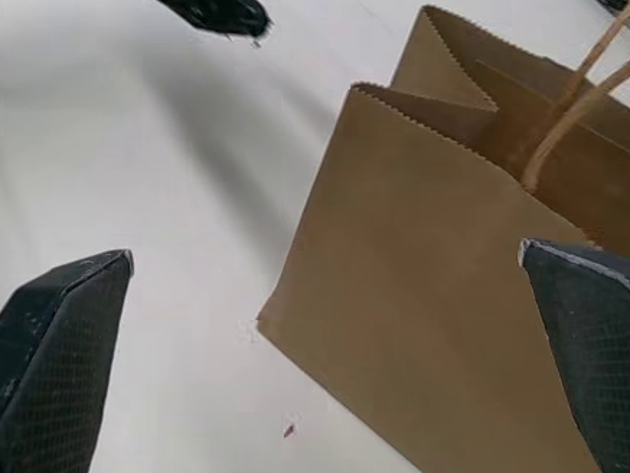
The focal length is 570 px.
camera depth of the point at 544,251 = 3.9 inches.
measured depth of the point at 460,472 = 9.7 inches.
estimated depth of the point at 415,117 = 6.9 inches.
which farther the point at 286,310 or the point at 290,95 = The point at 290,95.
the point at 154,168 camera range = 13.0 inches.
